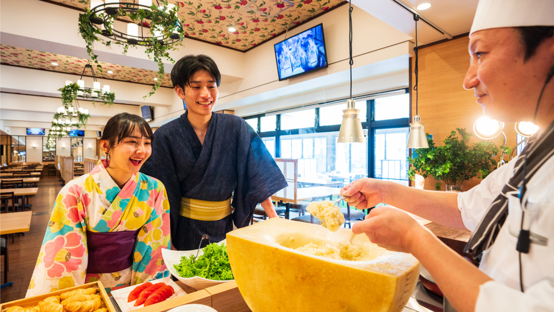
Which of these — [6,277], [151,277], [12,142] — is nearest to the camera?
[151,277]

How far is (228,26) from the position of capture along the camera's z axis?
4.63 meters

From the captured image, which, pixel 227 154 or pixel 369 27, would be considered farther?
pixel 369 27

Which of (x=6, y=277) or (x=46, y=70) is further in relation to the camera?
(x=46, y=70)

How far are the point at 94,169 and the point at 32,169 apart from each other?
1358 centimetres

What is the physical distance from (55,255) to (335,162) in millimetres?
5723

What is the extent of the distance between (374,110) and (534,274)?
17.3ft

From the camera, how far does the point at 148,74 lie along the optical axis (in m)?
7.41

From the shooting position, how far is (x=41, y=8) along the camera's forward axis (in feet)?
12.2

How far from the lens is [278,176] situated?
159cm

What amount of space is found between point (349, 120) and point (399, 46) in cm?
154

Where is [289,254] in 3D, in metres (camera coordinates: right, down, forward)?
(0.03, 0.20, 0.55)

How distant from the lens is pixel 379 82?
15.7ft

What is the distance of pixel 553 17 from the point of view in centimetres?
46

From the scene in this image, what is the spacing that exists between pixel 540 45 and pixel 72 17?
5.19 metres

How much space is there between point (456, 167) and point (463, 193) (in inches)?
96.6

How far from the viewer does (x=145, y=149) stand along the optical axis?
142 cm

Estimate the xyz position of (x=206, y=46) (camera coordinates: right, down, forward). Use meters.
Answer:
(-1.35, -2.11, 5.26)

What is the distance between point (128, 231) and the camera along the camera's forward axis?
135cm

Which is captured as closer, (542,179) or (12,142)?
(542,179)

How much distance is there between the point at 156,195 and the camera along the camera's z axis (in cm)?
145

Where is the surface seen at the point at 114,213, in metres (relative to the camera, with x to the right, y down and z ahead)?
(-0.78, 0.28, 1.32)

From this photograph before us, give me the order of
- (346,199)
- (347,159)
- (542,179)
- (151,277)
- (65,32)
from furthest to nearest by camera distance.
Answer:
(347,159) > (65,32) > (151,277) > (346,199) > (542,179)
